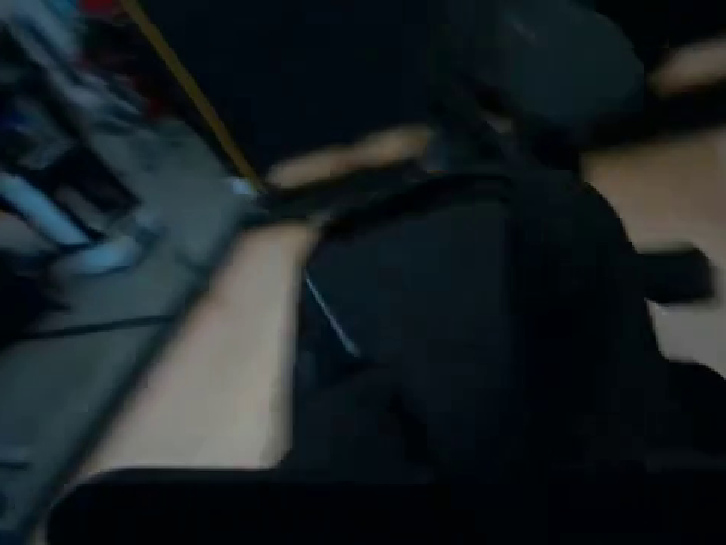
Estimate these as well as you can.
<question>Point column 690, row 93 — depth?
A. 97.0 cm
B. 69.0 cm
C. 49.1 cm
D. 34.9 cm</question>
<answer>C</answer>
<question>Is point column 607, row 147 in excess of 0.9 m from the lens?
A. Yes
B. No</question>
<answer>B</answer>
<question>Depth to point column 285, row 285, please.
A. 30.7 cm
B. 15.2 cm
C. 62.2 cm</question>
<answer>C</answer>
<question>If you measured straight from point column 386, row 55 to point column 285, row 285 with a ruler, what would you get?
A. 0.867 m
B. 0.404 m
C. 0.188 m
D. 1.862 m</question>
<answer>A</answer>
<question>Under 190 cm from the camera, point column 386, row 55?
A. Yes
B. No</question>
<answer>A</answer>
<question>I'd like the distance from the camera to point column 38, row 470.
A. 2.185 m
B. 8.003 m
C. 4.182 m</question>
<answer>A</answer>
